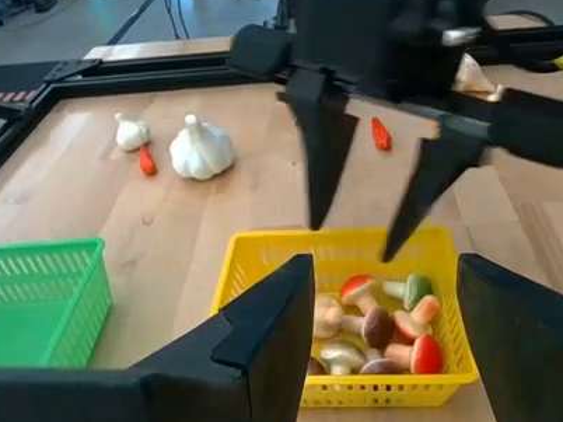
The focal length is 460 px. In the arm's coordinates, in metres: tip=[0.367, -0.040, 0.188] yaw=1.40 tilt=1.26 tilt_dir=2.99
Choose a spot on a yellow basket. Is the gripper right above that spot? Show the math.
Yellow basket: pixel (261, 258)
Spot straight below the gripper: below the image
Error right in the image ≈ -0.080 m
Error up in the image ≈ 0.159 m
Image right, in the arm's axes = (cos(yaw), sin(yaw)) = (cos(1.40), sin(1.40)) = (0.170, 0.985)
Image up, in the arm's axes = (-sin(yaw), cos(yaw)) = (-0.985, 0.170)
Move = error right · image right + error up · image up = -0.080 · (0.170, 0.985) + 0.159 · (-0.985, 0.170) = (-0.170, -0.052) m
Target = tip + move = (0.367, -0.040) + (-0.170, -0.052) = (0.197, -0.092) m
Distance to move = √((-0.170)² + (-0.052)²) = 0.178 m
Lined up (within 0.02 m)? 0.178 ≥ 0.02, so no
